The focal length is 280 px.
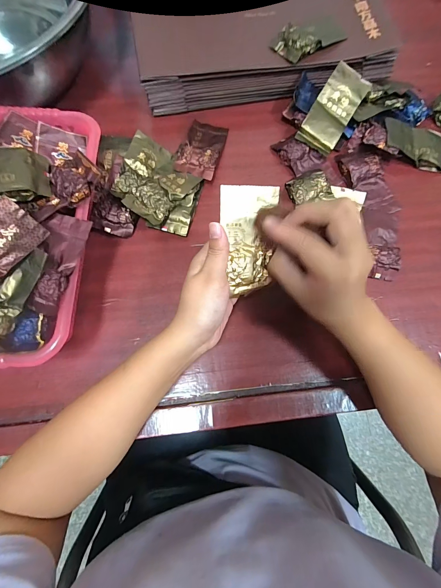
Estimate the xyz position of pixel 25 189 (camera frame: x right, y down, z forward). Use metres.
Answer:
(-0.200, -0.107, 0.291)

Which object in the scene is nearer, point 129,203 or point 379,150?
point 129,203

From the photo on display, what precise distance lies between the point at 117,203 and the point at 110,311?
14.4 centimetres

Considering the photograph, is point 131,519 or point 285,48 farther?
point 285,48

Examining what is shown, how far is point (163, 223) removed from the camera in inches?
15.14

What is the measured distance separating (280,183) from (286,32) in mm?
219

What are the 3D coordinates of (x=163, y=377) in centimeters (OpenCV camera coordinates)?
(-5.5, 8.1, 27.5)

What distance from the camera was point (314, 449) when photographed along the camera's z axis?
49.1cm

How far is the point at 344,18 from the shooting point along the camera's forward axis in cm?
44.0

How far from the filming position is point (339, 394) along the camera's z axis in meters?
0.331

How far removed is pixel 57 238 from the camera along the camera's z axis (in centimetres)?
29.8

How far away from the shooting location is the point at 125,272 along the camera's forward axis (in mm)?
381

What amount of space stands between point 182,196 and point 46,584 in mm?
403

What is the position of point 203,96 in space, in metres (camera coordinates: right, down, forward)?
(-0.026, -0.306, 0.439)

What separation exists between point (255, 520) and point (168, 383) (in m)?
0.168

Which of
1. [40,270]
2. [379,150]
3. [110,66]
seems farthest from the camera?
[110,66]

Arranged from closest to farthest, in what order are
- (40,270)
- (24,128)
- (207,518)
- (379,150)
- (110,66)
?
1. (40,270)
2. (207,518)
3. (24,128)
4. (379,150)
5. (110,66)

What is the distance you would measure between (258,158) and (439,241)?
292 millimetres

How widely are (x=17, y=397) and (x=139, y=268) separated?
20.7 cm

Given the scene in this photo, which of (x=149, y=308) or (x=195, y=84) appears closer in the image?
(x=149, y=308)

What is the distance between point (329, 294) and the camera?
244 mm

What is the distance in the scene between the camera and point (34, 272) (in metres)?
0.265

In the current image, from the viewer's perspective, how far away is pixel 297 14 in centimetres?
44.2
